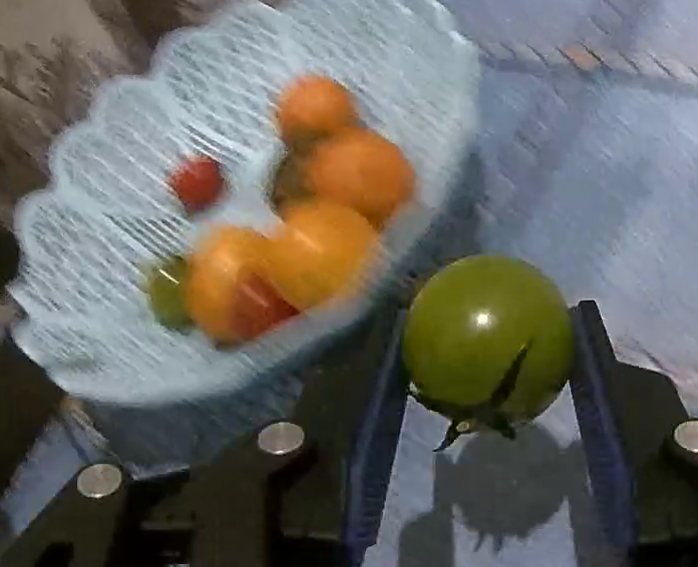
Q: What distance is the spot at (49, 281) from the camera at (inches)? Tell me briefly.
A: About 10.0 inches from the camera.
Q: Given the spot at (566, 19) and the spot at (80, 72), return the one farther from the camera. Answer in a sentence.
A: The spot at (80, 72) is deeper.
Q: Who is nearer to the camera, the spot at (522, 391) or the spot at (360, 36)? Answer in a sentence.
A: The spot at (522, 391) is closer to the camera.
Q: Measure how far the spot at (566, 19) and the spot at (360, 36) are from each other. Report lengths in inches. Tell me briefly.
A: 4.0 inches or so.
Q: what is distance of the spot at (361, 114) to the camera
Report lengths in inches. Tell me briefly.
A: Roughly 10.9 inches from the viewpoint.
Q: The spot at (522, 391) to the spot at (6, 455), how far (inches)? Tell me briefly.
A: 10.6 inches
Q: I want to know how far the spot at (6, 455) is from the camera. Report lengths in inches. Tell me briefly.
A: Around 10.4 inches.
